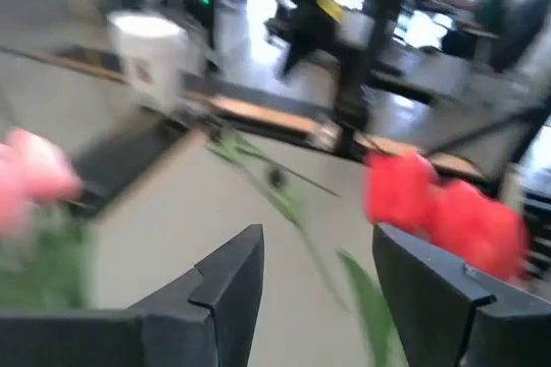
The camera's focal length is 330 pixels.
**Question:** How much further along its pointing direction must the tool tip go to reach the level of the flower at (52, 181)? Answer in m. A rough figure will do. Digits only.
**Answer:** 0.10

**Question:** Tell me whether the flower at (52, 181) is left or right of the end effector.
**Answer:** left

